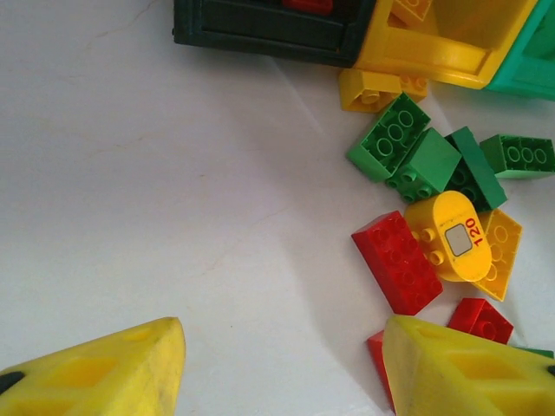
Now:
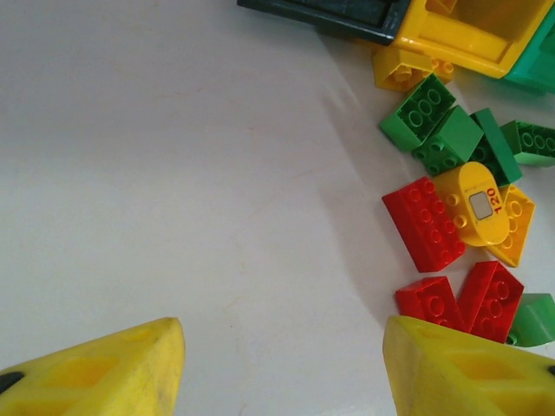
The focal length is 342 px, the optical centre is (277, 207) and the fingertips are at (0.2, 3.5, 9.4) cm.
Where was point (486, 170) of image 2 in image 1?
[465, 198]
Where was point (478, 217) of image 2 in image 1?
[455, 254]
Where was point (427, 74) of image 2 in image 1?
[396, 95]
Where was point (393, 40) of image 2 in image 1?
[354, 62]
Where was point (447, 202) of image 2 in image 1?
[421, 237]
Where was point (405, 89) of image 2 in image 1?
[376, 110]
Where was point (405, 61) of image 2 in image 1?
[369, 85]
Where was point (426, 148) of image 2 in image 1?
[397, 178]
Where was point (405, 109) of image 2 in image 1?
[374, 136]
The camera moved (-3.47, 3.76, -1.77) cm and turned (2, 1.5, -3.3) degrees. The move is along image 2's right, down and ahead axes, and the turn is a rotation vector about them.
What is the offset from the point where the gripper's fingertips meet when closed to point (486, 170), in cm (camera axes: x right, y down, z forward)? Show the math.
In image 1: (465, 198)
Lens distortion: small
Corrected for the turn = (465, 198) rotated by (-2, -1.5, 3.3) degrees = (453, 220)
Parallax in y = 220 - 170 = 50 px
Pixels from centre = 220 - 207 = 13 px
Depth = (focal length · move down - pixels from centre · move ahead) / parallax = (342 · 3.76 - 13 · (-1.77)) / 50 = (1285.92 - (-23.01)) / 50 = 1308.93 / 50 = 26.2 cm
Right of the camera ≈ 16.2 cm
Down from the camera ≈ -2.9 cm
Offset = (right, down, depth) - fingertips = (16.2, -2.9, 26.2) - (0.2, 3.5, 9.4) = (16.0, -6.4, 16.8) cm
Would the fingertips close on that exact spot? no
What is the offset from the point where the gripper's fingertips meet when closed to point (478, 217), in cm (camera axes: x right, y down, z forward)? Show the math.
In image 1: (455, 254)
Lens distortion: small
Corrected for the turn = (455, 254) rotated by (-2, -1.5, 3.3) degrees = (441, 275)
Parallax in y = 275 - 217 = 58 px
Pixels from centre = 275 - 207 = 68 px
Depth = (focal length · move down - pixels from centre · move ahead) / parallax = (342 · 3.76 - 68 · (-1.77)) / 58 = (1285.92 - (-120.36)) / 58 = 1406.28 / 58 = 24.2 cm
Right of the camera = (x - centre x) · depth / focal length = (478 - 277) · 24.2 / 342 = 14.2 cm
Down from the camera = (y - centre y) · depth / focal length = (217 - 207) · 24.2 / 342 = 0.7 cm
Offset = (right, down, depth) - fingertips = (14.2, 0.7, 24.2) - (0.2, 3.5, 9.4) = (14.0, -2.8, 14.8) cm
Would the fingertips close on that exact spot? no
